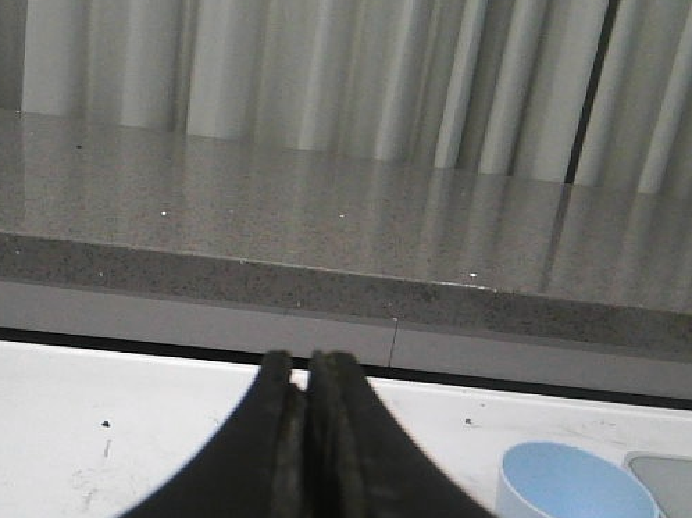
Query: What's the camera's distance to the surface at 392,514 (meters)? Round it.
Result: 0.07 m
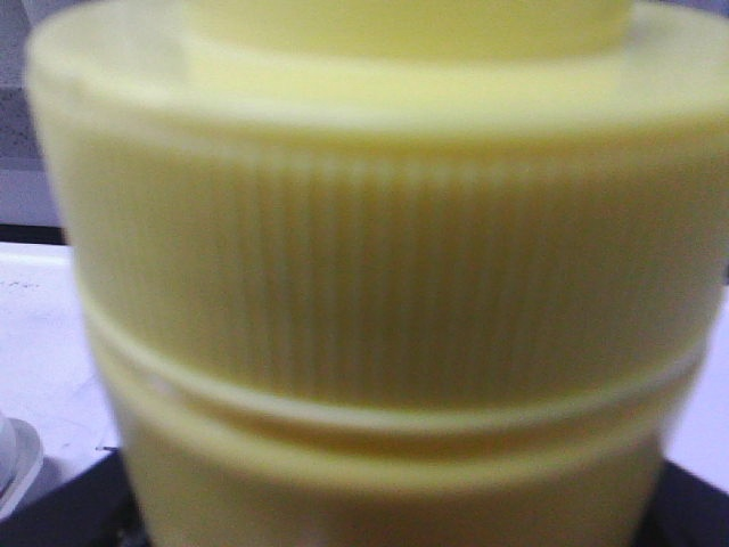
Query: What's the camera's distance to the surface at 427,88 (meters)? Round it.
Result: 0.11 m
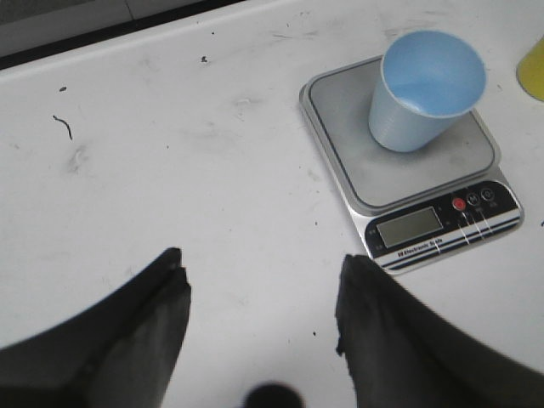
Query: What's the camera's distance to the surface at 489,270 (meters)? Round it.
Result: 0.37 m
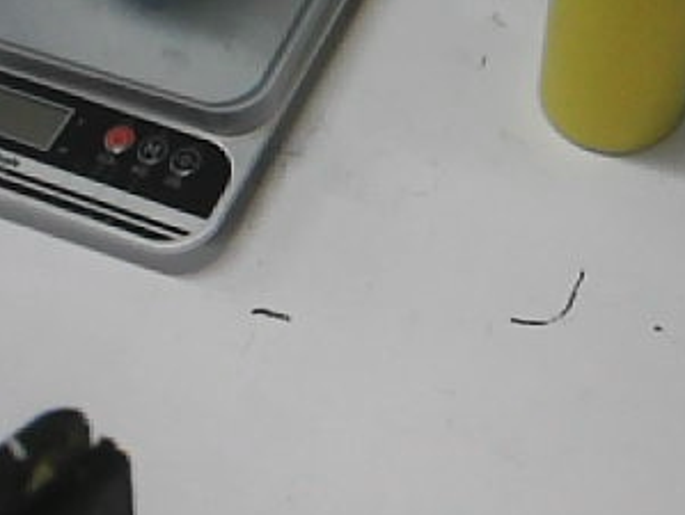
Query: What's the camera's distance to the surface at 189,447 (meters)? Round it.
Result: 0.42 m
